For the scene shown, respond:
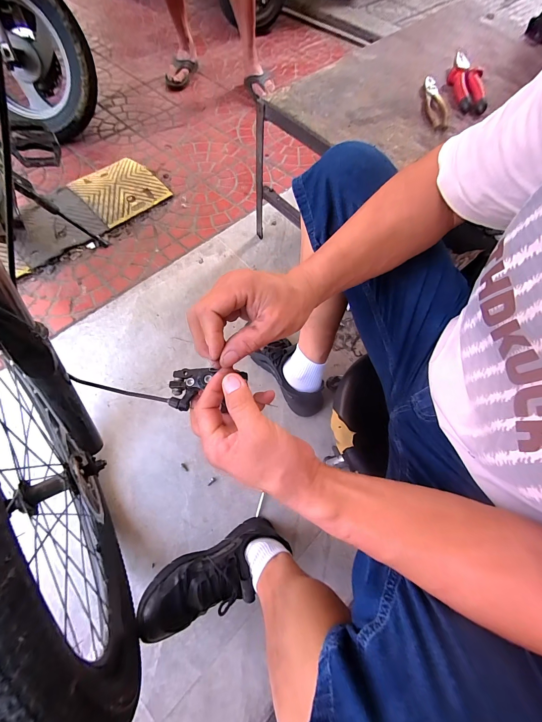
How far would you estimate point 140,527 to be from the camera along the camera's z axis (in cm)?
61.9

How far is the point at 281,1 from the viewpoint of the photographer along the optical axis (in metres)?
1.599

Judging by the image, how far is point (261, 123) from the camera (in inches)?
25.37

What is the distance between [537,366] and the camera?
236 mm

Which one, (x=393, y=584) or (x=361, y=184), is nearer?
(x=393, y=584)

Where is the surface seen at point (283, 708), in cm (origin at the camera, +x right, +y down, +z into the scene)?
(1.2, 32.0, 27.0)

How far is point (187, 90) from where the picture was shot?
133.6 cm

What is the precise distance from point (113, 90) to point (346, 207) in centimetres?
156.9

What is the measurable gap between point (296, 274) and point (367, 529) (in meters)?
0.252

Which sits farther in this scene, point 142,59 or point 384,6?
point 384,6

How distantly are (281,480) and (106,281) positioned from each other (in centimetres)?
83.2

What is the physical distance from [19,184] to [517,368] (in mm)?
1066

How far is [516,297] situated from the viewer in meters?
0.251

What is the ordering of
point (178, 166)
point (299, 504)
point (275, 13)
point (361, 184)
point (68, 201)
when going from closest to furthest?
point (299, 504) → point (361, 184) → point (68, 201) → point (178, 166) → point (275, 13)

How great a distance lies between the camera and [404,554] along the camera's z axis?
0.792 ft

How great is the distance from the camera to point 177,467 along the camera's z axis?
0.675 metres

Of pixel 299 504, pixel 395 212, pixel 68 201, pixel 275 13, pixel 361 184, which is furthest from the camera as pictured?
pixel 275 13

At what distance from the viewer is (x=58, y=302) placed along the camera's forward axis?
81.6 centimetres

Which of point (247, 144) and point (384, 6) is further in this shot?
point (384, 6)

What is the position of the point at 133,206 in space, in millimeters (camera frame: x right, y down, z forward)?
(-455, -509, 967)

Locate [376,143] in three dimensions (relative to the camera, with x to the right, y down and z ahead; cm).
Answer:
(20.8, -42.9, 57.8)

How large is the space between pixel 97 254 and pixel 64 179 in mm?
401

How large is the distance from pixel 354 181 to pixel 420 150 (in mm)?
282
